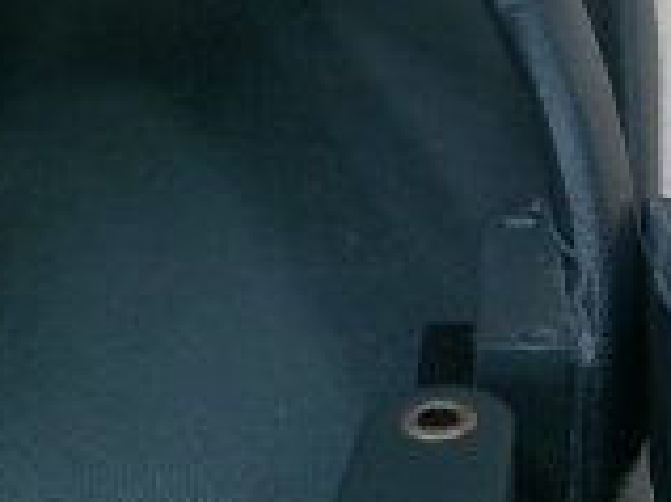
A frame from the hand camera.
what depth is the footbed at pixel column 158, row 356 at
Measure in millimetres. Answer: 164
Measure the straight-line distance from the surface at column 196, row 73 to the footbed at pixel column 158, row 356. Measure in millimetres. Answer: 54
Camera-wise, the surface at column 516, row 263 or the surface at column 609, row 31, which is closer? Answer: surface at column 516, row 263
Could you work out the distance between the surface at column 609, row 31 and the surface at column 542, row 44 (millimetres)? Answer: 71
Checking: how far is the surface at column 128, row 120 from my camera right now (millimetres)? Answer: 184
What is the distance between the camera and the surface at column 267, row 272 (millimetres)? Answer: 163
